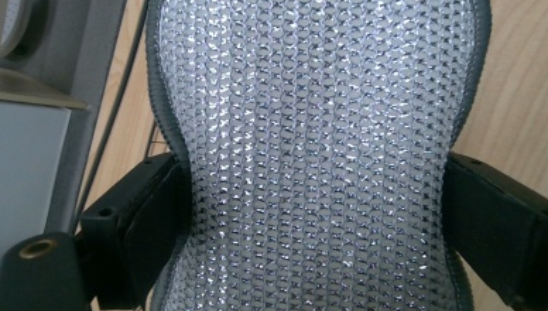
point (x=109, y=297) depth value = 64 millimeters
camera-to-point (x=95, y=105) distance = 1271 millimeters
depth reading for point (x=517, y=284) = 63 millimeters
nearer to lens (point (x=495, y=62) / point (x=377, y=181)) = point (x=377, y=181)
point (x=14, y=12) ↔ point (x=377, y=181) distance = 1821 millimeters
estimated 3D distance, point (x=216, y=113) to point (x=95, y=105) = 1414 millimeters
